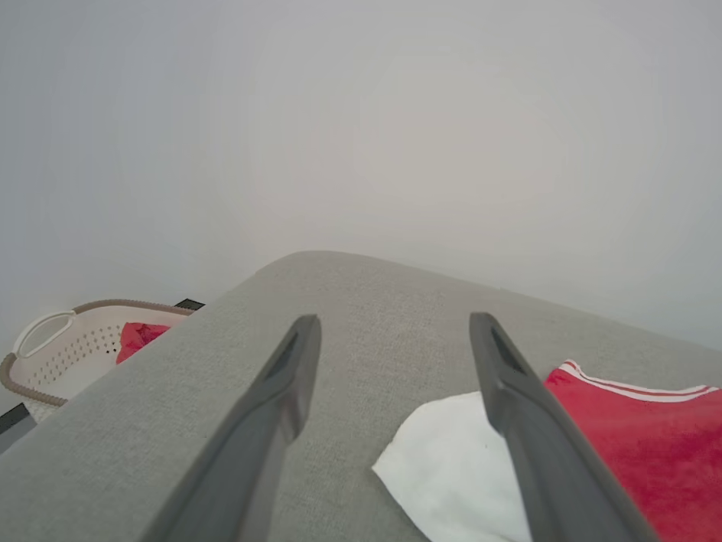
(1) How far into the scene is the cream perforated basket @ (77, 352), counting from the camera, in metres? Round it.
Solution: That's 0.72 metres.
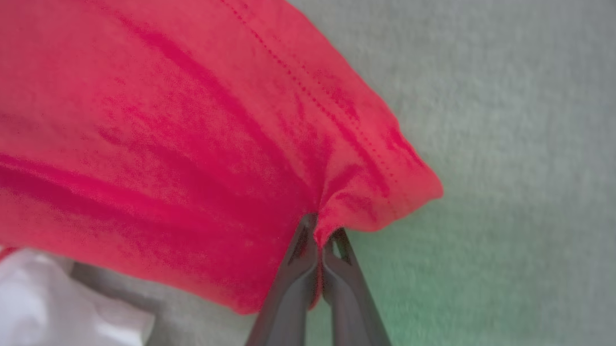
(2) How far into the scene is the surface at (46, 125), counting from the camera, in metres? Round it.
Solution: That's 0.11 metres.
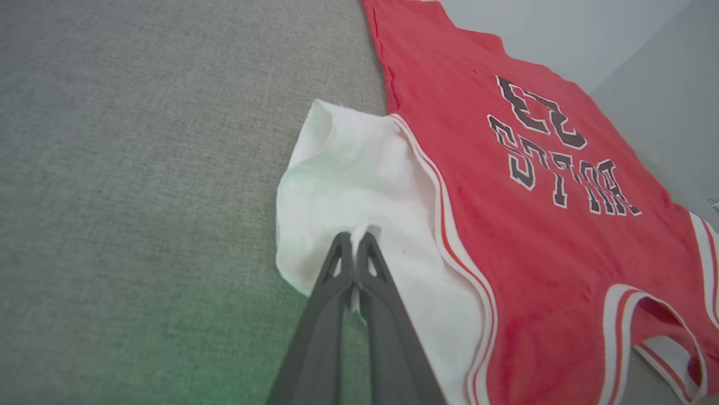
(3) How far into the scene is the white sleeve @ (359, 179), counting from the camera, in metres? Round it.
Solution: That's 0.13 metres.
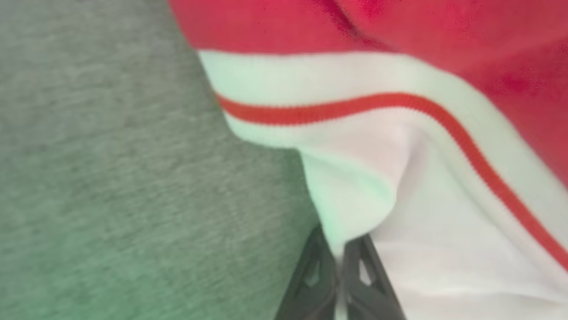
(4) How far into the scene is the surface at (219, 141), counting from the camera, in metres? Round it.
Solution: That's 0.08 metres.
